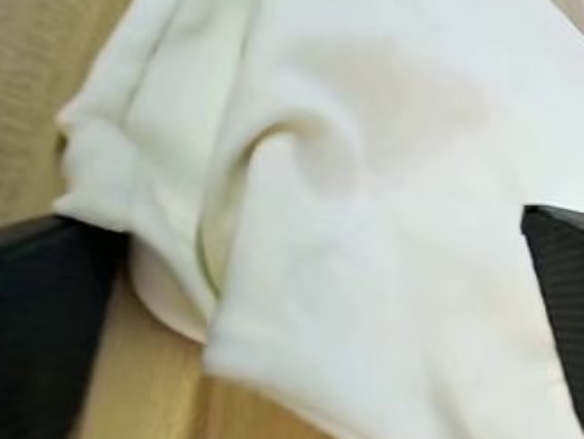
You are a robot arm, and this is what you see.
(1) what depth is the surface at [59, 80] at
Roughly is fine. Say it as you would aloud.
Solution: ten centimetres
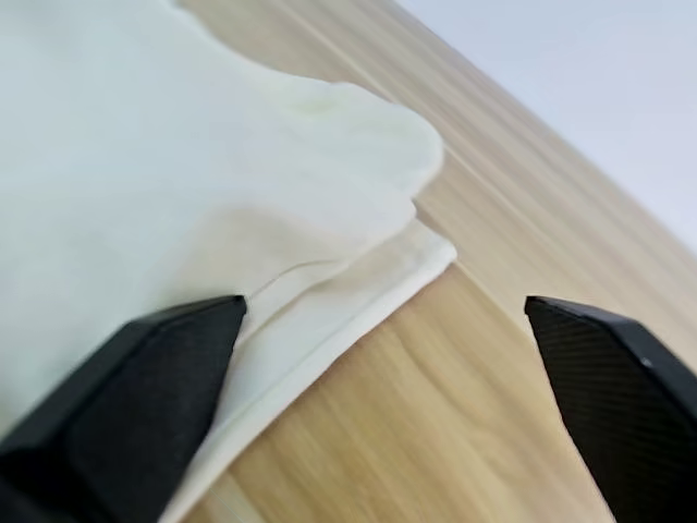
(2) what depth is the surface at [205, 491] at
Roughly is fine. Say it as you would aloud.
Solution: eight centimetres
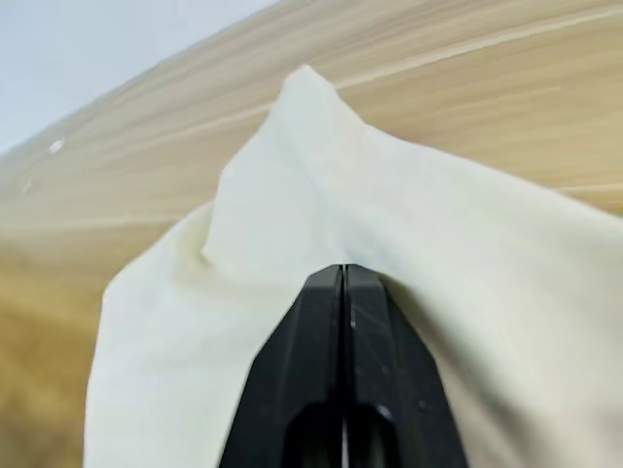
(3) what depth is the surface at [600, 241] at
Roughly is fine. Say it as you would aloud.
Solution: seven centimetres
